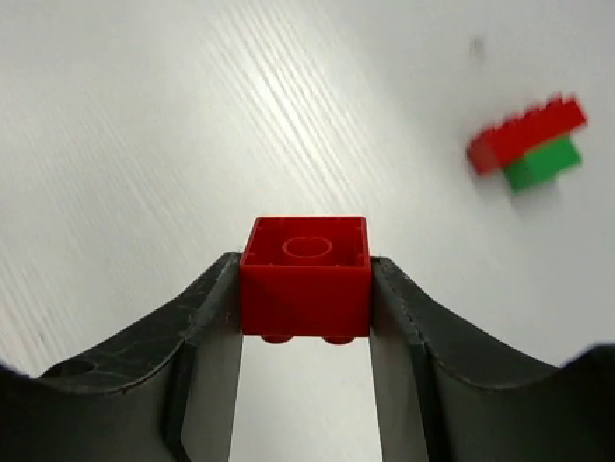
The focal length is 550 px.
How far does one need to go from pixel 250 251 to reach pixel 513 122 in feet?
0.74

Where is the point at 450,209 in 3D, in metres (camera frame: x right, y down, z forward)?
(0.086, -0.013, 0.333)

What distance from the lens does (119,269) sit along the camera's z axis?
0.31m

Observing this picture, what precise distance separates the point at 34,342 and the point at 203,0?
8.86 inches

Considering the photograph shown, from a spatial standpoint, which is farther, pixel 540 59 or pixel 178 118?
pixel 540 59

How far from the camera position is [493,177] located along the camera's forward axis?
1.110 ft

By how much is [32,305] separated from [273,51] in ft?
0.67

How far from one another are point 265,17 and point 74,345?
22.4 centimetres

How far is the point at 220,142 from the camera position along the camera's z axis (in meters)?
0.33

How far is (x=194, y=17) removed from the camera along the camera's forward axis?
0.34 metres

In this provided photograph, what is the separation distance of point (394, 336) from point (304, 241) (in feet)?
0.17

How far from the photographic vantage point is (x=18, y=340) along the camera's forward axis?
30.3 centimetres

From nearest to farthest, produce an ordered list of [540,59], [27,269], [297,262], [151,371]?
1. [151,371]
2. [297,262]
3. [27,269]
4. [540,59]

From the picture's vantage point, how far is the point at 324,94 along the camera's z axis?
33.7 cm

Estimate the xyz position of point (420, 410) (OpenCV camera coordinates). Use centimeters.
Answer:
(1.6, 2.5, 7.9)

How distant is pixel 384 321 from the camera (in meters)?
0.12

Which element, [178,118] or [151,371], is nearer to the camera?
[151,371]

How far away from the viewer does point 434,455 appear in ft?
0.23

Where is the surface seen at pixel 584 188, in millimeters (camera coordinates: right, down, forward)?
(173, -27, 343)

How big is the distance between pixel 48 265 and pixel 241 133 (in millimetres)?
133

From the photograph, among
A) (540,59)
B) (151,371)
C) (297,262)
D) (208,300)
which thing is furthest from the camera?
(540,59)

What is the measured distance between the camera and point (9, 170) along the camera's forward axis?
12.38 inches
